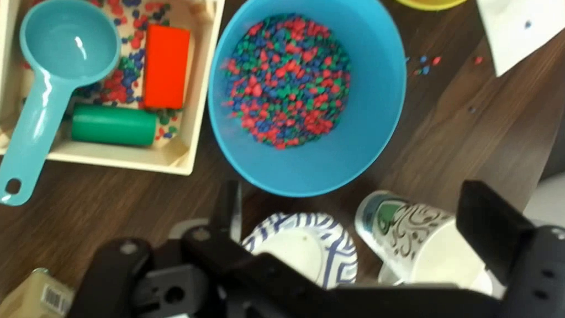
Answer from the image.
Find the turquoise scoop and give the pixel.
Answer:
(48, 97)
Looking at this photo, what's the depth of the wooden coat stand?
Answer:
I can't tell, because I don't see any wooden coat stand.
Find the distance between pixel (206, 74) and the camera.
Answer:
About 29.2 cm.
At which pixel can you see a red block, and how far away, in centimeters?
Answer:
(165, 67), 30.7 cm
